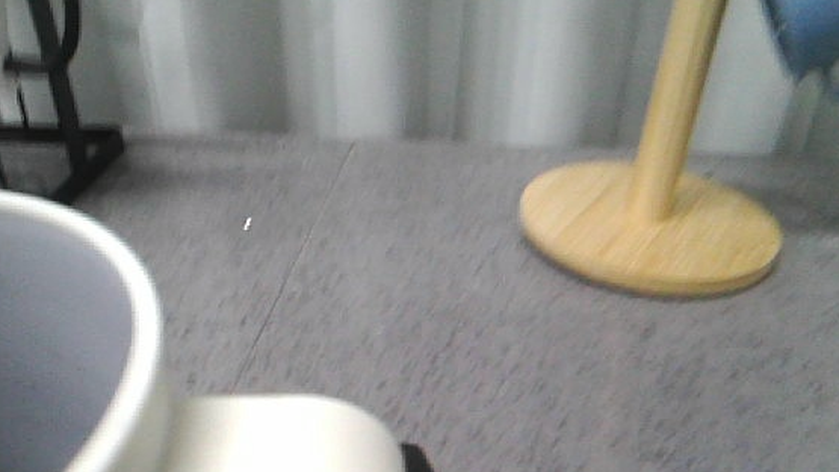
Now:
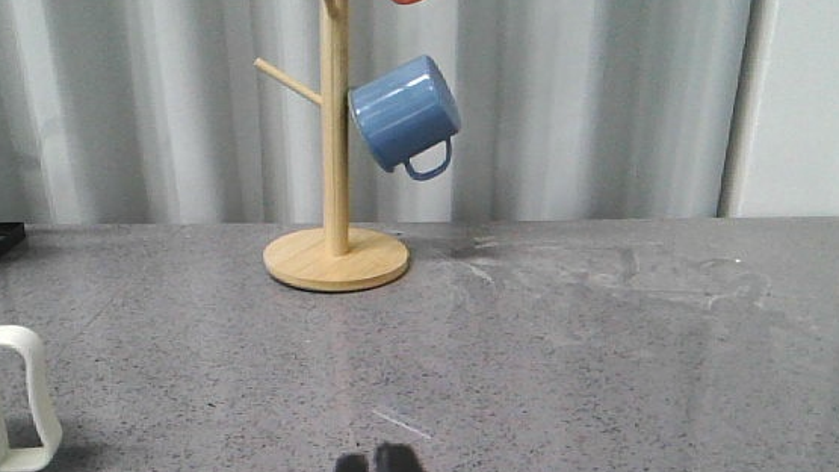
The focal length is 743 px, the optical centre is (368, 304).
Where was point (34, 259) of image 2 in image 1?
[140, 191]
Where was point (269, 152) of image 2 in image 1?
[493, 29]
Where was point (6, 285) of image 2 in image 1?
hidden
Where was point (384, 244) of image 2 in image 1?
[718, 201]
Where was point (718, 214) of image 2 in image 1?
out of view
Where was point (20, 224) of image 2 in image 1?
[115, 132]
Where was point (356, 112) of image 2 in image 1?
out of view
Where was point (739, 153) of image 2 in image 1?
out of view
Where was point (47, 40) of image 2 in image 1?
out of view
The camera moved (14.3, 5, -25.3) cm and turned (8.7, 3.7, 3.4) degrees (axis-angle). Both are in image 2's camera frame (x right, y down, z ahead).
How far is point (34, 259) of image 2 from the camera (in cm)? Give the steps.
Same point in image 1: (140, 191)
Lens distortion: small
With the camera's turn undone = (140, 191) rotated by (-8.7, -3.7, -3.4) degrees = (86, 319)
Disparity in y = 319 - 259 = 60 px
Pixels from centre = 319 - 304 = 15 px
Depth = (focal length * move down - pixels from centre * move ahead) / disparity = (743 * 5 - 15 * (-25.3)) / 60 = (3715 - (-379.5)) / 60 = 4094.5 / 60 = 68.2 cm
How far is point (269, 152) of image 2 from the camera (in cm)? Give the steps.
Same point in image 1: (493, 29)
Lens distortion: small
With the camera's turn undone = (493, 29) rotated by (-8.7, -3.7, -3.4) degrees = (427, 148)
Disparity in x = 427 - 269 = 158 px
Pixels from centre = 427 - 368 = 59 px
Depth = (focal length * move right - pixels from centre * move ahead) / disparity = (743 * 14.3 - 59 * (-25.3)) / 158 = (10624.9 - (-1492.7)) / 158 = 12117.6 / 158 = 76.7 cm
